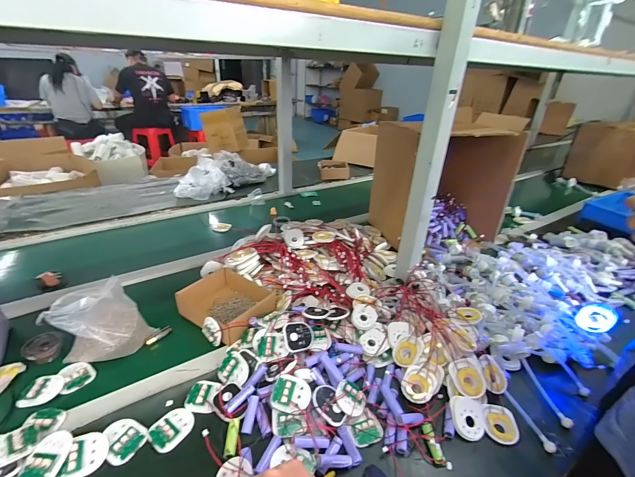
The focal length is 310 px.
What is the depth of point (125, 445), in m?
0.431
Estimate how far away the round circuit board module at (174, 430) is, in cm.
45.5
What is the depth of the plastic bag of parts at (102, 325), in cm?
54.2
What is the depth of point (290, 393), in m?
0.464
